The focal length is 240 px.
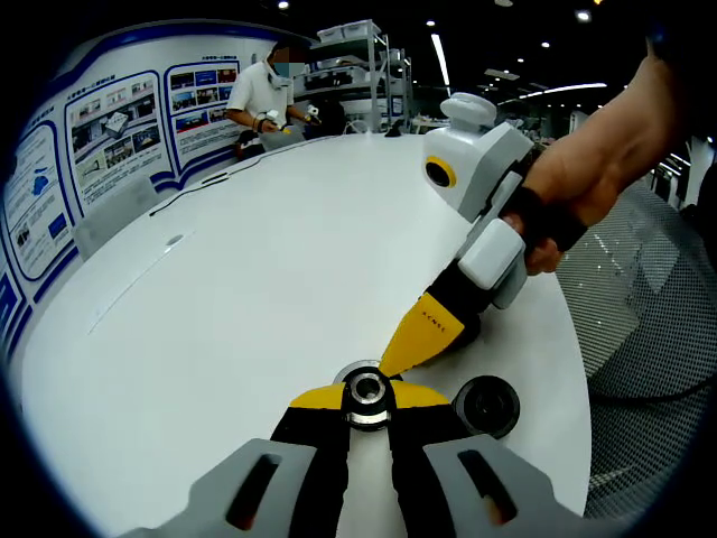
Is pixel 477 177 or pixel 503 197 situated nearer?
pixel 503 197

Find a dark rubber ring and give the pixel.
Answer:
[369,388]

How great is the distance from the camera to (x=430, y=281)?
21.9 centimetres

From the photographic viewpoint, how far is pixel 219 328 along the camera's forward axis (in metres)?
0.183

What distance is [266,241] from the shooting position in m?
0.301

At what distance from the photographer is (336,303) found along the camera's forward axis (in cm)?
20.3

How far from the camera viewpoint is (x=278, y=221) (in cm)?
34.9

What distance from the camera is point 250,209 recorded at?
414mm

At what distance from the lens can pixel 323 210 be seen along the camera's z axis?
368 millimetres

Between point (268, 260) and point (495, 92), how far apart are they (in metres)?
5.875

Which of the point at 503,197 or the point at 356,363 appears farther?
the point at 356,363

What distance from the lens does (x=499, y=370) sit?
0.139 metres

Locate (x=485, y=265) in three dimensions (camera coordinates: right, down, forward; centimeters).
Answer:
(5.7, -0.5, 10.2)

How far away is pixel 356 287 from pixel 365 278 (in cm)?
1.5

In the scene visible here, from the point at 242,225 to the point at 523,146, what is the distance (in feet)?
1.280

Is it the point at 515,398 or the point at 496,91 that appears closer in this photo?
the point at 515,398

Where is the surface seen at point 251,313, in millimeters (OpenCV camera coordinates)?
(-103, 35, 198)

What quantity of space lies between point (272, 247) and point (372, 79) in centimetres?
231.3
